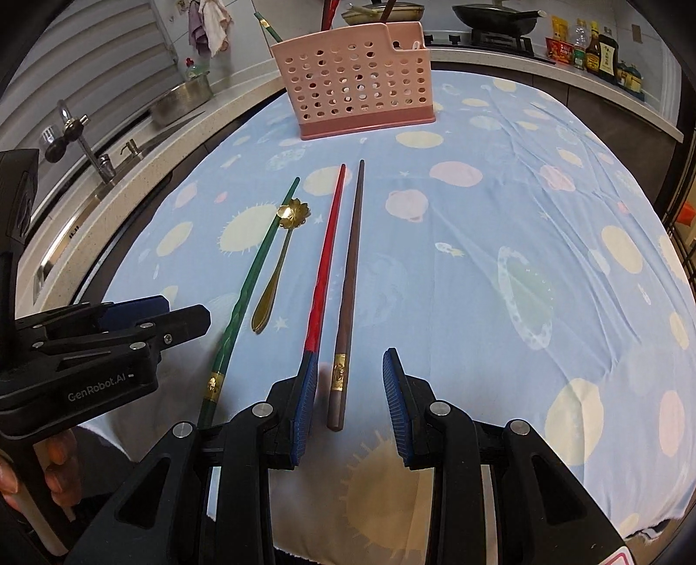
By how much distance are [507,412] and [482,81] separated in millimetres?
592

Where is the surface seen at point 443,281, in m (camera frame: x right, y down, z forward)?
(0.056, -0.006, 0.157)

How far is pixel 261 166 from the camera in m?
0.29

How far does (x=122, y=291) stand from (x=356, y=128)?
352 millimetres

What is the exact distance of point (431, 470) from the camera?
100 millimetres

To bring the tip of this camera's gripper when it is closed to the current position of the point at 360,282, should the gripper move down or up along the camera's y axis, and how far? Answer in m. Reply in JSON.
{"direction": "up", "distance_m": 0.043}

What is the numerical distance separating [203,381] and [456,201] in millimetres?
226

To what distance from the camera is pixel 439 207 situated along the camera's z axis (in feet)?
0.63

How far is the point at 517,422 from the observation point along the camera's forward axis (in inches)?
2.59

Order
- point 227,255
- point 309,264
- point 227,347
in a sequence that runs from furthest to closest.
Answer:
point 227,255 > point 309,264 > point 227,347

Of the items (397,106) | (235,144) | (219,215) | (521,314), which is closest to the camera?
(521,314)

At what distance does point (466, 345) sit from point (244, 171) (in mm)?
314

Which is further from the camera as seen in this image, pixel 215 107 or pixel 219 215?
pixel 215 107

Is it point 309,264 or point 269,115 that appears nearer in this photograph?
point 309,264

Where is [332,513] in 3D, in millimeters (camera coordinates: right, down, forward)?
(-8, 105, 95)

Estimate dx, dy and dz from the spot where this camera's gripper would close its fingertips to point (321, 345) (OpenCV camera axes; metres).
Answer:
(-0.017, -0.007, 0.020)

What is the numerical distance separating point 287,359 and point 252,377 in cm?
2.5

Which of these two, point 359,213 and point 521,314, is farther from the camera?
point 359,213

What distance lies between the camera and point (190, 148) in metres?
0.39

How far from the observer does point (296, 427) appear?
0.07m

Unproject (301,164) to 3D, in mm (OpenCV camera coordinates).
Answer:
(-54, -142, 274)

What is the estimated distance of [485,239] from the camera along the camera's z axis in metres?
0.17

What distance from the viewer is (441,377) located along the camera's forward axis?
12.5 cm

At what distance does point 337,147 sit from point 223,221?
15.3 cm

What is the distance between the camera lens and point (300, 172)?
0.26 meters

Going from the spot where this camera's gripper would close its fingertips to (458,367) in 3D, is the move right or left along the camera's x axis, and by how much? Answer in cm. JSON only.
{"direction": "right", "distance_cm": 5.4}

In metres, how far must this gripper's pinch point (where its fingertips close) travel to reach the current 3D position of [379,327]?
0.03
